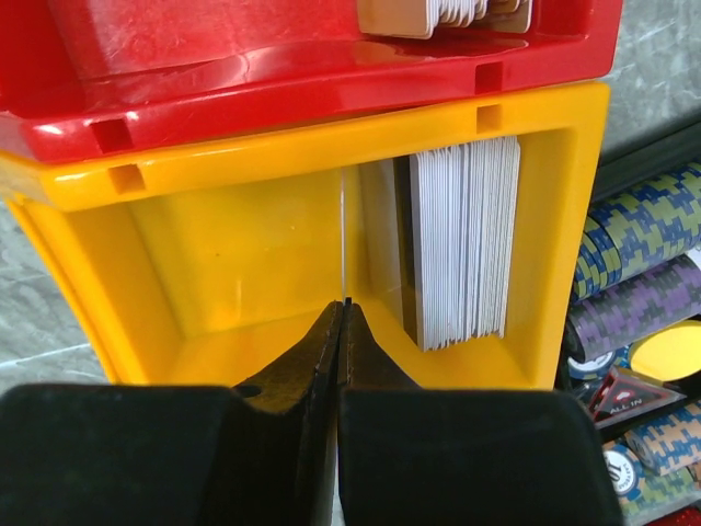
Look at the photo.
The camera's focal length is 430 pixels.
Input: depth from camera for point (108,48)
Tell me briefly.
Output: Around 148 mm.
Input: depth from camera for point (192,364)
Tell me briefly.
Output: Around 197 mm.
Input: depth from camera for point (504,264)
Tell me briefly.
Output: Around 161 mm.
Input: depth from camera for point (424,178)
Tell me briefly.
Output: Around 138 mm.
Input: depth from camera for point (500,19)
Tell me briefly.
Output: Around 125 mm.
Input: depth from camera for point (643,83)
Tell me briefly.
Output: Around 198 mm.
